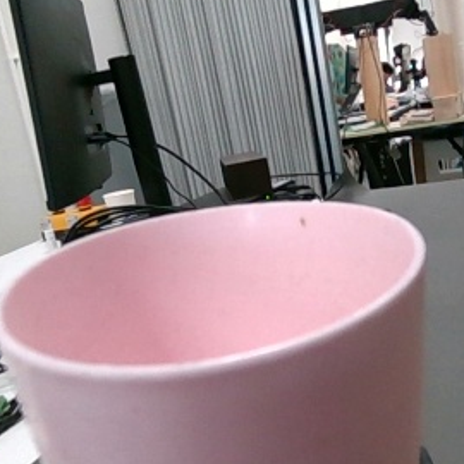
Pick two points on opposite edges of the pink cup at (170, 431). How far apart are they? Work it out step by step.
Physical size ≈ 5.5 cm
Edge pixels: (31, 431), (420, 431)
Apparent size = 420 − 31 = 389 px
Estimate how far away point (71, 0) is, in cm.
99.9
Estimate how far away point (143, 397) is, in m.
0.077
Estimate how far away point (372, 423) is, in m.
0.088
